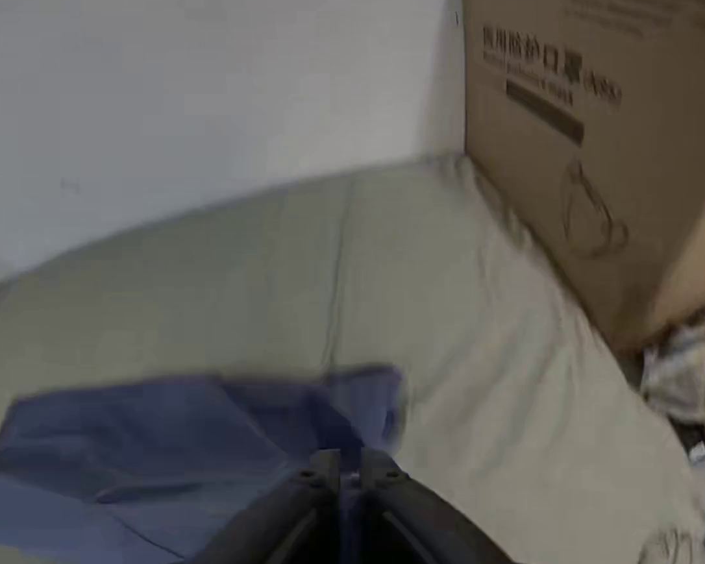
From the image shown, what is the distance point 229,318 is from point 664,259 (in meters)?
0.559

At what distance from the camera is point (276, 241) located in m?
0.641

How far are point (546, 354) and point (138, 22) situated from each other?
33.98 inches

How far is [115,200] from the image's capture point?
74.7 centimetres

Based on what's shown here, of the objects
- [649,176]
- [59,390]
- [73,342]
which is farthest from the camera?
[73,342]

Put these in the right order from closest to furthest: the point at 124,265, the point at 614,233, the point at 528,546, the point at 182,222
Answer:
the point at 528,546 → the point at 614,233 → the point at 124,265 → the point at 182,222

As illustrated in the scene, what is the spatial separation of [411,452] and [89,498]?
0.367 m

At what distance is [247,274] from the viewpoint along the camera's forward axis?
590mm

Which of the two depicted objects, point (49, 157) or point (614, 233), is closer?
point (614, 233)

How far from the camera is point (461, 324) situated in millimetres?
457

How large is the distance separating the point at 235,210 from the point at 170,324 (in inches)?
12.12

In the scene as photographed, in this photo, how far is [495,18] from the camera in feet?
1.610

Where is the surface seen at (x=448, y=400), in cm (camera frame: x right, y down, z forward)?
(10.7, 13.1, 38.5)

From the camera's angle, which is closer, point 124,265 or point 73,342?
point 73,342

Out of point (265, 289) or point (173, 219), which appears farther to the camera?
point (173, 219)

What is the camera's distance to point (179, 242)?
0.700 meters

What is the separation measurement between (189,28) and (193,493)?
0.737 m

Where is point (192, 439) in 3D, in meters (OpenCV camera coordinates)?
(-0.169, 0.164, 0.340)

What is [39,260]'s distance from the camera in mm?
797

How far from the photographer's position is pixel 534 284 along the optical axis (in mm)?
488

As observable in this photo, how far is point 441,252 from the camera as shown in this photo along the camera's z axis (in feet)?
1.838

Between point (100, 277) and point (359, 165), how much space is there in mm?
621

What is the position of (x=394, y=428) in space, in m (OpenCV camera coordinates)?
(0.045, 0.155, 0.370)
